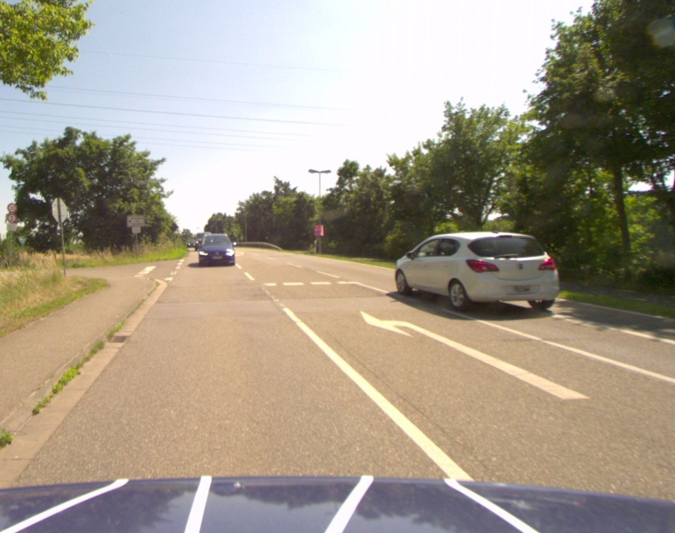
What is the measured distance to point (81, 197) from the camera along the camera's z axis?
29.4 m

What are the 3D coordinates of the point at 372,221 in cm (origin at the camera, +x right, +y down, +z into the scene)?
(226, -376, 4144)

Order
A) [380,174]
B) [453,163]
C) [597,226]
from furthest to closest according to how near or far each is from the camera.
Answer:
[380,174] > [453,163] > [597,226]

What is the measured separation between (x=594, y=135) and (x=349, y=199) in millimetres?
34095

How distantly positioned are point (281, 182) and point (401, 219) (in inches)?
1597

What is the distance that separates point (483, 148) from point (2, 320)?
25394 millimetres

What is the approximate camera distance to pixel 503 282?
8.47 m

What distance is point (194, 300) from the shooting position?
11.6 meters

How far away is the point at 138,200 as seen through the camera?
1291 inches

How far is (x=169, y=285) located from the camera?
1505 centimetres

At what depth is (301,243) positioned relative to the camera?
6030 cm

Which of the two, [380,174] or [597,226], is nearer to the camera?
[597,226]

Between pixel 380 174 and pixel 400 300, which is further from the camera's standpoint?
pixel 380 174

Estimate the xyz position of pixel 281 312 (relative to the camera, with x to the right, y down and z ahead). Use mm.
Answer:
(-1281, 976, 10121)

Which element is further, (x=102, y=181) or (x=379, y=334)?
(x=102, y=181)

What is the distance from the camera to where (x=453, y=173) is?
28.7m

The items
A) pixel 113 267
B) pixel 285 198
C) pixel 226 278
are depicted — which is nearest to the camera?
pixel 226 278

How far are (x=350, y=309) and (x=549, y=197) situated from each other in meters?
15.2

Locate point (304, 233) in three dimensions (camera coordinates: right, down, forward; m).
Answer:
(-5.06, -4.48, 65.51)

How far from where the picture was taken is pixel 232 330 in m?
8.21

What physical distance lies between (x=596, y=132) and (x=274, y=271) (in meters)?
12.2

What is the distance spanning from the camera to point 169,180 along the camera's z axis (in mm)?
35397

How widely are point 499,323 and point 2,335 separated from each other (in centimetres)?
821
